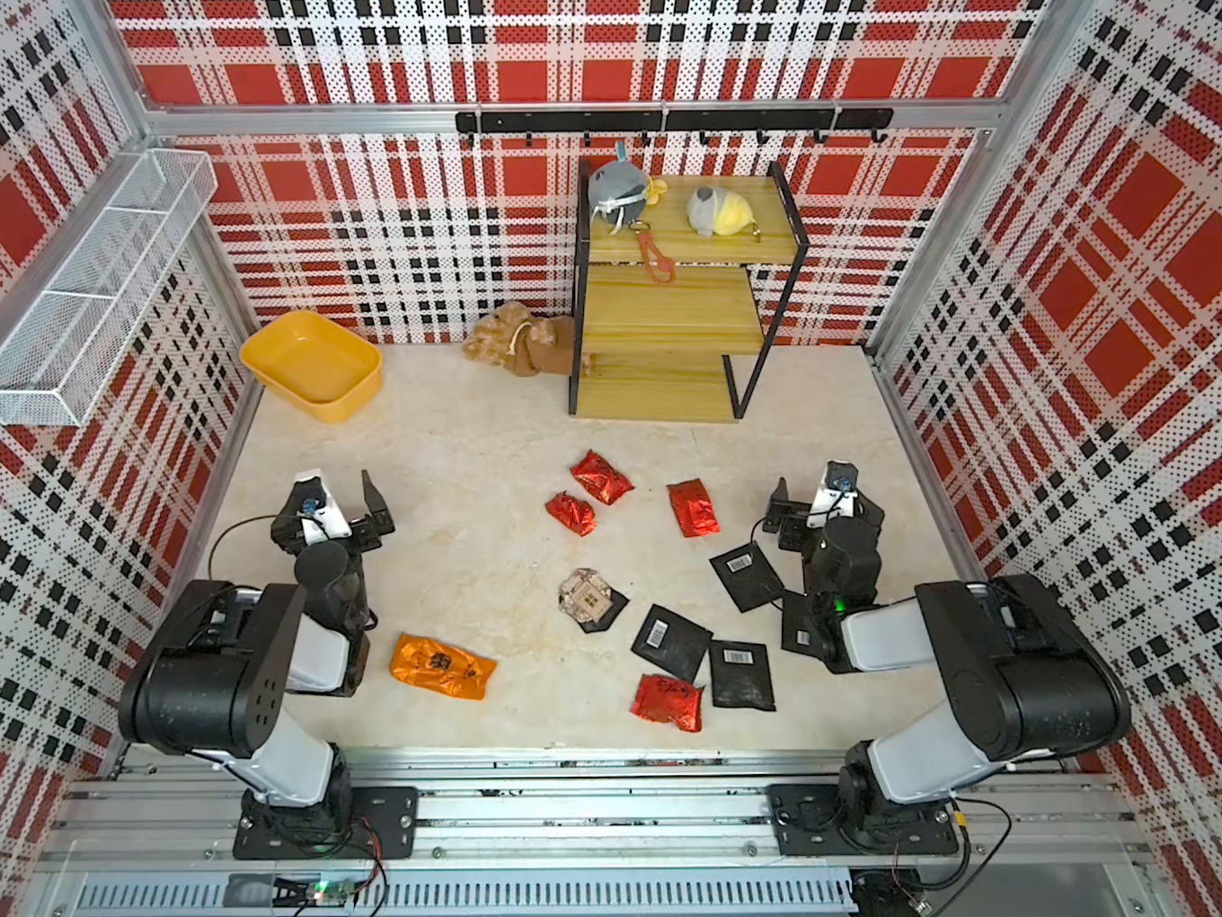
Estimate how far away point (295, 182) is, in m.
1.014
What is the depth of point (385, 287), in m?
1.201
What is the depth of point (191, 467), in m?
1.069
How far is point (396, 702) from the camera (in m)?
0.853
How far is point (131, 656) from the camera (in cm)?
89.8
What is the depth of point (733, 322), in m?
1.034
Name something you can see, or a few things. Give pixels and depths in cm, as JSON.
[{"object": "orange tea bag", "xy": [450, 667], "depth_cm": 85.3}, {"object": "red tea bag bottom", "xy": [675, 700], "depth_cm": 80.3}, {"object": "black tea bag", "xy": [746, 572], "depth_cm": 94.8}, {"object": "floral black tea bag", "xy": [588, 599], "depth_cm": 91.9}, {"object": "black tea bag", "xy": [676, 644], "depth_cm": 88.5}, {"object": "red tea bag top", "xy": [596, 475], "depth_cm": 103.2}]
